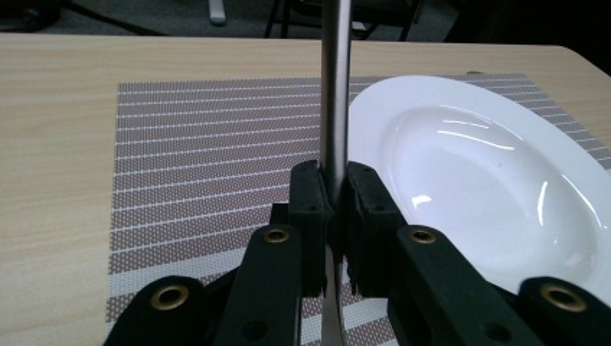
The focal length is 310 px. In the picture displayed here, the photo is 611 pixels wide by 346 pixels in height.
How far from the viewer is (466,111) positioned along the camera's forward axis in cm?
26.2

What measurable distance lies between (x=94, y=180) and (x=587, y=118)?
484mm

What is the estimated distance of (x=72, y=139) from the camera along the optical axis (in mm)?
199

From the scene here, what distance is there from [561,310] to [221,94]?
246 mm

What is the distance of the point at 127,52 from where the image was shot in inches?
10.30

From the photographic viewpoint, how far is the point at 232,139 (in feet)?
0.742

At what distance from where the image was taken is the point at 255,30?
1.506m

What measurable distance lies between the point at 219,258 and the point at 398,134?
6.09 inches

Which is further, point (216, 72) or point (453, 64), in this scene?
point (453, 64)

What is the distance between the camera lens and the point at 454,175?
0.786 feet

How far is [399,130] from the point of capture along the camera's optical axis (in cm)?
23.8

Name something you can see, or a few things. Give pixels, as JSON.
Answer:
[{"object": "slim metal utensil", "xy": [335, 94]}]

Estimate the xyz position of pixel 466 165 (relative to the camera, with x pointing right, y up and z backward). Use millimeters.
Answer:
(128, 7, -249)

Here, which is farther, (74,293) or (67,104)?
(67,104)

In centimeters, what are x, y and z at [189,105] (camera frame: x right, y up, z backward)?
(-8.8, 5.1, -23.8)

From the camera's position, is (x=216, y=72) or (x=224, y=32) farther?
(x=224, y=32)

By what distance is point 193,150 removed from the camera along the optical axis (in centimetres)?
21.2

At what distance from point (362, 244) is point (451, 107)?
8.77 inches
